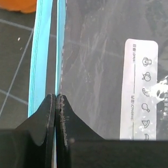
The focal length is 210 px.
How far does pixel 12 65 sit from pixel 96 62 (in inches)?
5.32

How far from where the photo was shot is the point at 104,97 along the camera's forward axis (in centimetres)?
27.5

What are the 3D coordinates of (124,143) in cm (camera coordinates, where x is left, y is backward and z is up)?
(-0.6, -3.4, -0.9)

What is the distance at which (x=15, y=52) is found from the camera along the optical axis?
1.063 feet

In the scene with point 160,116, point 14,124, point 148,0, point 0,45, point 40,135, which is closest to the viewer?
point 40,135

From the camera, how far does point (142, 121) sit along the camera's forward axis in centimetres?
26.4

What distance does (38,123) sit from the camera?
0.091 m

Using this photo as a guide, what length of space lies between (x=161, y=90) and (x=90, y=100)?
8.5cm

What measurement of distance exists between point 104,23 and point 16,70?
149 millimetres

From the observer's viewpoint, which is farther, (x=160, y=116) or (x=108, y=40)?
(x=108, y=40)

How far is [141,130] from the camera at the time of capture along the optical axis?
10.35 inches

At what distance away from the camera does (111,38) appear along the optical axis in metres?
0.282

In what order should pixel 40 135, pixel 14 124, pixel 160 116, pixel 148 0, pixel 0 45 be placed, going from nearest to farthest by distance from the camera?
pixel 40 135 → pixel 160 116 → pixel 148 0 → pixel 14 124 → pixel 0 45

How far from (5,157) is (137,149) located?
0.020 m

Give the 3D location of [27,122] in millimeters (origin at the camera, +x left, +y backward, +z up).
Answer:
(25, -92, -17)

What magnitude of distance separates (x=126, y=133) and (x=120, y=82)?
0.063m

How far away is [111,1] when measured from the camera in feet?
0.929

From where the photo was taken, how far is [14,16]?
1.092 feet

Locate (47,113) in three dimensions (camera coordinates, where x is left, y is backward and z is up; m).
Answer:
(0.018, -0.105, -0.015)

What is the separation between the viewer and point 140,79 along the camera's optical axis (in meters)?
0.271

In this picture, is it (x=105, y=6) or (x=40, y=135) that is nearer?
(x=40, y=135)

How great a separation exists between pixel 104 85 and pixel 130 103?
0.129ft

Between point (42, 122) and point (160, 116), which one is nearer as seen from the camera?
point (42, 122)
